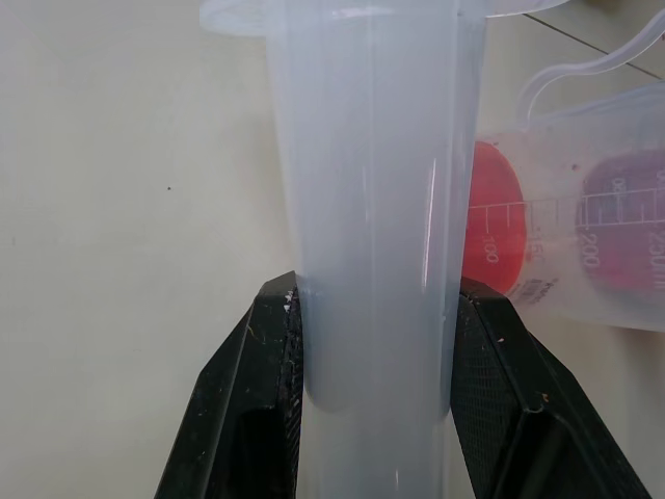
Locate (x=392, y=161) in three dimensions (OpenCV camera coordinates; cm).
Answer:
(1.0, -1.5, 6.9)

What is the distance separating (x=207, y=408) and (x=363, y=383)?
31 mm

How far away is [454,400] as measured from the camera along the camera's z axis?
0.271ft

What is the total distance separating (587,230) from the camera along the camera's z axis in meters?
0.10

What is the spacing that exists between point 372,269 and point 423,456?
4.4cm

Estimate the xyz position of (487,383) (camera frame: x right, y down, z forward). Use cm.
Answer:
(2.6, 2.2, 6.7)

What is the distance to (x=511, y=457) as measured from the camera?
0.06 meters

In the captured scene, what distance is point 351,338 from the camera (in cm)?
7.8

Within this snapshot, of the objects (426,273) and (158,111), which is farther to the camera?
(158,111)

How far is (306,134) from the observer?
0.07 m

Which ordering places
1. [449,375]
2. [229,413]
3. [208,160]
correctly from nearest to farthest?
[229,413]
[449,375]
[208,160]

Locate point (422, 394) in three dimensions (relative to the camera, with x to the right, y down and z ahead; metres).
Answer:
(0.018, 0.027, 0.079)

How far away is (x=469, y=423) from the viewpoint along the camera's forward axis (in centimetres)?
7.5

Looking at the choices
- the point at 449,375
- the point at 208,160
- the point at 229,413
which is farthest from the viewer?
the point at 208,160

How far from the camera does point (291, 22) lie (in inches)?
2.71

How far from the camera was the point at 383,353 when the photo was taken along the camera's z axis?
0.08 metres

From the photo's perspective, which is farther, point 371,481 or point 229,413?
point 371,481

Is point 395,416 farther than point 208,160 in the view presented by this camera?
No

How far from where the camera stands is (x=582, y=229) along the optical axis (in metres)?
0.10

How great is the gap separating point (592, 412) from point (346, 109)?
60 millimetres

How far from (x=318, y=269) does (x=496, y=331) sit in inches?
1.28

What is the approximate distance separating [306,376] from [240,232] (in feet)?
0.15

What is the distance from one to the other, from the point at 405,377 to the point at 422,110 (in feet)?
0.16
